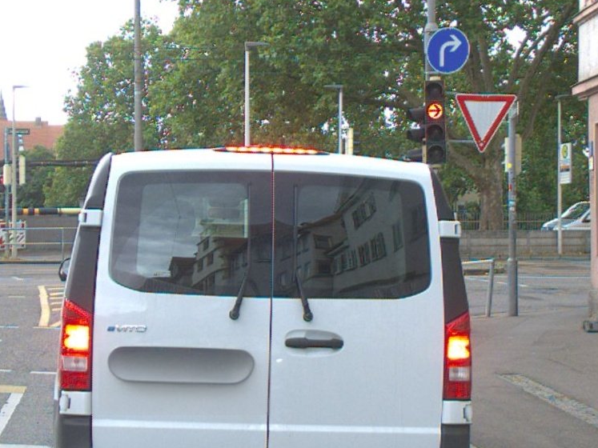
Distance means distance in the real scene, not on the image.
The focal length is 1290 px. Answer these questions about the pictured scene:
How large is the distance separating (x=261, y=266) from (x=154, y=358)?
1.89 ft

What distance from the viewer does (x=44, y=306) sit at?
21280 millimetres

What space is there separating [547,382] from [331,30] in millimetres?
30489

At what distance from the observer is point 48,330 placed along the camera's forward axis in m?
17.4

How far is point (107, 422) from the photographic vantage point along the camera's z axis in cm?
535

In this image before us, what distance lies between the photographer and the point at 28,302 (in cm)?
2222

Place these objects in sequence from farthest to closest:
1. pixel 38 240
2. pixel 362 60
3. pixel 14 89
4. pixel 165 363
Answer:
1. pixel 38 240
2. pixel 362 60
3. pixel 14 89
4. pixel 165 363

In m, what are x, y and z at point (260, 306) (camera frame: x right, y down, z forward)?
(-0.16, 0.33, 5.43)

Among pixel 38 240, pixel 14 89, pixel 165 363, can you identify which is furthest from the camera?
pixel 38 240

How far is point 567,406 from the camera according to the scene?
11.3 meters

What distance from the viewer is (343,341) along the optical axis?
5536 mm

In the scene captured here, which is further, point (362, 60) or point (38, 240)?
point (38, 240)

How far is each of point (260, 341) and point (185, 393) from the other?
376 mm

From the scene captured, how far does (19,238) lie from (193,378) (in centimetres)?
3530

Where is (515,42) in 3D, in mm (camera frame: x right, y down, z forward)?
(8542, -6843, 52077)

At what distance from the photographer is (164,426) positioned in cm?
540

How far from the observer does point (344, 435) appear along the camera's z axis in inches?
216

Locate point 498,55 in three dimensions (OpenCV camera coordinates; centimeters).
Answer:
(811, -657, 5376)

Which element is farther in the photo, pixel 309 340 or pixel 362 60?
pixel 362 60

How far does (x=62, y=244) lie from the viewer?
4760 cm

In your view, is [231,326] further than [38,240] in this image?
No

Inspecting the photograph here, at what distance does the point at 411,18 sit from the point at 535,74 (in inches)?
211

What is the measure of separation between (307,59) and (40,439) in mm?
33093
